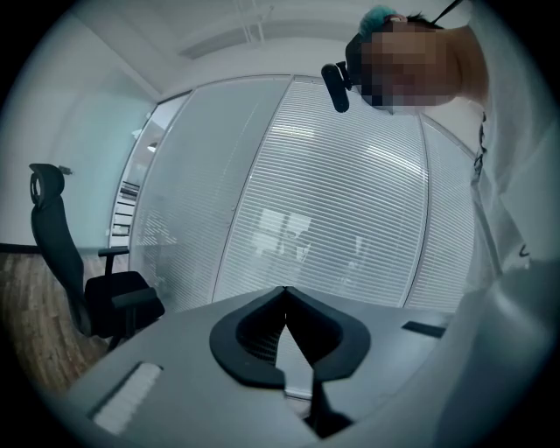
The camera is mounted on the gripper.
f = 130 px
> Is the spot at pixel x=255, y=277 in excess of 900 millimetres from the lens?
No.
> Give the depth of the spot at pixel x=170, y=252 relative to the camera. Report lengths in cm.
77.9 centimetres.
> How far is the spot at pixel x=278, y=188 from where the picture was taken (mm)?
697 millimetres.
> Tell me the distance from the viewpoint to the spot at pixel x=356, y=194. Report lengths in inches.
24.8 inches.
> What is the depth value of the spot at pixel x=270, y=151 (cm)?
72.5 centimetres.
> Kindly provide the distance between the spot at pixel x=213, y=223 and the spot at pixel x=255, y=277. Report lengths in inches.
15.9 inches.
